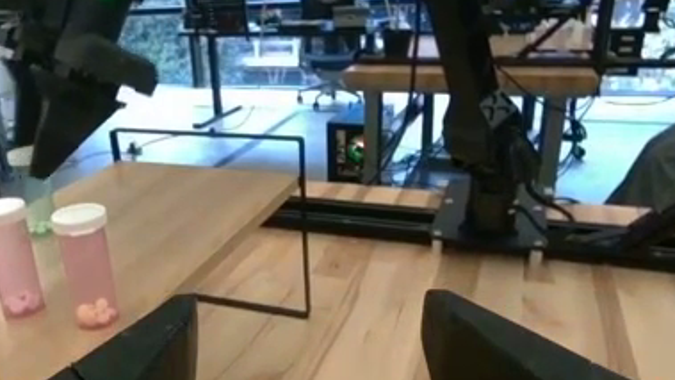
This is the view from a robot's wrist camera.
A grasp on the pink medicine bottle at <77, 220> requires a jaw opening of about 1 inch.
